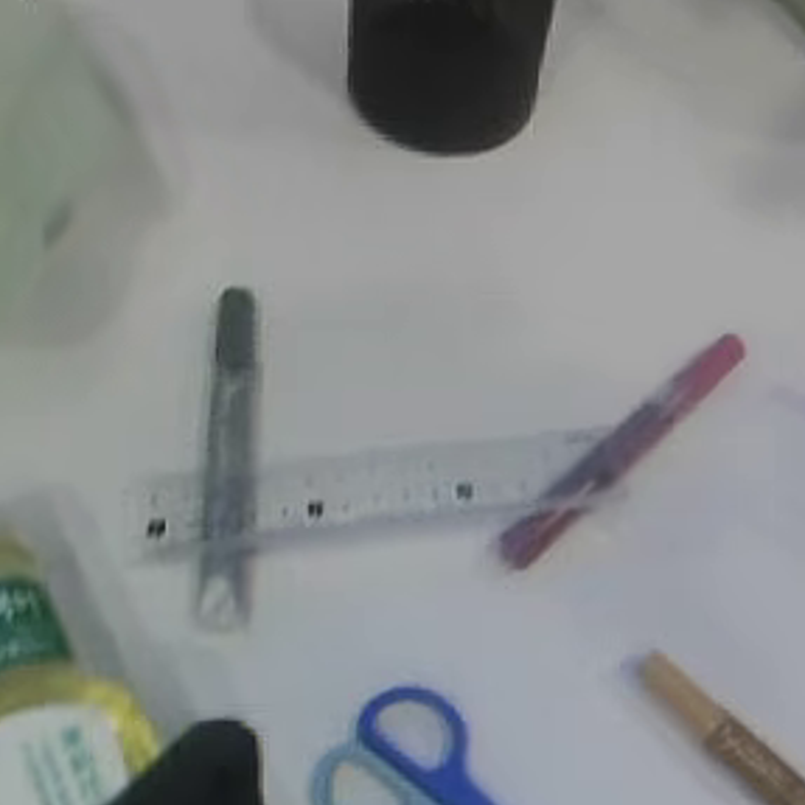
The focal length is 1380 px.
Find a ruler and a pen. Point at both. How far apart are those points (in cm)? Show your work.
Ruler: pixel (416, 483), depth ≈ 47.3 cm
Pen: pixel (635, 438), depth ≈ 48.8 cm
Gap across the image ≈ 7.8 cm
Depth gap = 48.8 - 47.3 = 1.5 cm
Distance = √(gap across the image² + depth gap²) = √(7.8² + 1.5²) = 7.9 cm
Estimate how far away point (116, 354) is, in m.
0.49
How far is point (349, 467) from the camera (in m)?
0.47
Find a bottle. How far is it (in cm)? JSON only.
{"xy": [43, 741], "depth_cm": 34.9}
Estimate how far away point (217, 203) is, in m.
0.53
